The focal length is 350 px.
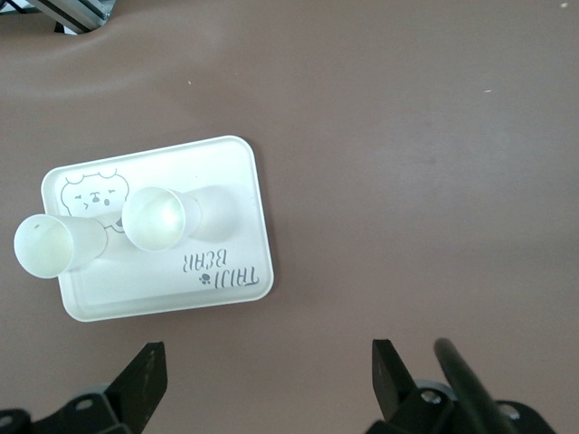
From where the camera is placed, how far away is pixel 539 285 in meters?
0.438

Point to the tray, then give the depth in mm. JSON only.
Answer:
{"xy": [255, 195], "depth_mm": 467}

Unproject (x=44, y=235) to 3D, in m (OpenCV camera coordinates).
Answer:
(-0.311, 0.021, 0.437)

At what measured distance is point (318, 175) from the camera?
0.460 metres

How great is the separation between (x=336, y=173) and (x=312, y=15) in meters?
0.204

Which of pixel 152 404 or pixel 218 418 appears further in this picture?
pixel 218 418

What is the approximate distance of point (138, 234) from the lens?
417 millimetres

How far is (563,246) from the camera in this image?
1.421ft

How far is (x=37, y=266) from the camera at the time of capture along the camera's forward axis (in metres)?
0.417

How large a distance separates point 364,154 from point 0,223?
53.2 cm

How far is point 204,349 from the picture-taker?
0.489 meters

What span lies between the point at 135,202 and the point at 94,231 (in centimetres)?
9.7

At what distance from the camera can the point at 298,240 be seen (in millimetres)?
467

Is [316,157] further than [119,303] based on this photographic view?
No

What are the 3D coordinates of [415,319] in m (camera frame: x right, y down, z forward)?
(0.162, 0.133, 0.457)

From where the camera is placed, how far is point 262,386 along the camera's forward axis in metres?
0.483

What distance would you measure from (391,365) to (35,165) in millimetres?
566
